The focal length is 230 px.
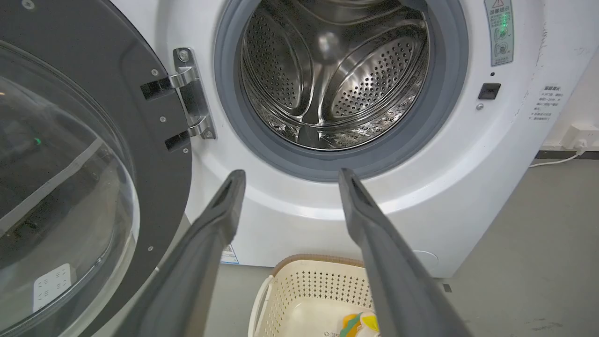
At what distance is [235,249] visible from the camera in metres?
0.557

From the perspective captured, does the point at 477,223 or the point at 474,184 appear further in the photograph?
the point at 477,223

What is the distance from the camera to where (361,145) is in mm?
461

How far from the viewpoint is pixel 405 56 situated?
0.615m

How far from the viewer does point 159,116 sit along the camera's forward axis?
0.964 feet

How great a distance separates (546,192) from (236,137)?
106.1 cm

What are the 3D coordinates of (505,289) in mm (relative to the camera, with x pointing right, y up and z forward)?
(513, -312, 535)

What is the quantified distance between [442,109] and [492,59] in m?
0.079

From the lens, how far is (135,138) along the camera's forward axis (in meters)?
0.275

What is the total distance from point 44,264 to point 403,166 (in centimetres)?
52.4

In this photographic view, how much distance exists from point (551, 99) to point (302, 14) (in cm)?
53.2

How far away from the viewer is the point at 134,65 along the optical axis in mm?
252

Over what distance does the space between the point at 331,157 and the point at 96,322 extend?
433 mm

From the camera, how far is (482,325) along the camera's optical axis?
481 mm

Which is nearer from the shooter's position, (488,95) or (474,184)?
(488,95)

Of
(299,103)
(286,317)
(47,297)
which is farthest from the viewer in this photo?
(299,103)

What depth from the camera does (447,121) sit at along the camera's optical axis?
334mm

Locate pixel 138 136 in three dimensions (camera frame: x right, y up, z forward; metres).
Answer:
(-0.195, 0.032, 0.278)

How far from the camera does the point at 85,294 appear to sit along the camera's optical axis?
0.250 m

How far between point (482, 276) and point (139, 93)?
32.20 inches

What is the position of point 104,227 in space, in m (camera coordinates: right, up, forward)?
(-0.250, -0.085, 0.291)

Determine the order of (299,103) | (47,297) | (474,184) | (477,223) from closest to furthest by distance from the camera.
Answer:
(47,297)
(474,184)
(477,223)
(299,103)

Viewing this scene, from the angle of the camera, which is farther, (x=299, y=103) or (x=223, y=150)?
(x=299, y=103)
